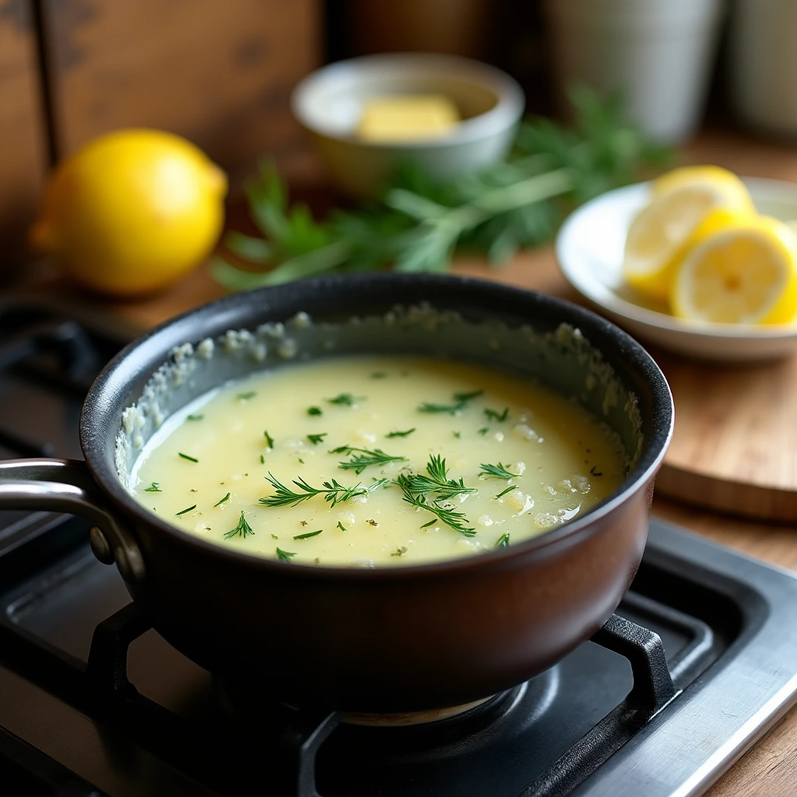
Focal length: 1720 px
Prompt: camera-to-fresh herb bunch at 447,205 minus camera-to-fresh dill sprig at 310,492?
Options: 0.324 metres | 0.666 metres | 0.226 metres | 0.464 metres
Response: 0.226 metres

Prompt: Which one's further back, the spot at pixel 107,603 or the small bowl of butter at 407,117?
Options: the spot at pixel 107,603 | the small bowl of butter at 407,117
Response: the small bowl of butter at 407,117

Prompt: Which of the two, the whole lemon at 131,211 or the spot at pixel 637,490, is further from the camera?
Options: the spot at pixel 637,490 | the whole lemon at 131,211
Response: the whole lemon at 131,211

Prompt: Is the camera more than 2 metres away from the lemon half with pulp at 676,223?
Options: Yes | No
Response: No

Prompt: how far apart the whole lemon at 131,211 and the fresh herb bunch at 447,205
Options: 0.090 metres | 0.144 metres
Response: 0.144 metres

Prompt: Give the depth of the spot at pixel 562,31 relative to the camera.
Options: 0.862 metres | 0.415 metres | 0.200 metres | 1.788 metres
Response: 0.862 metres

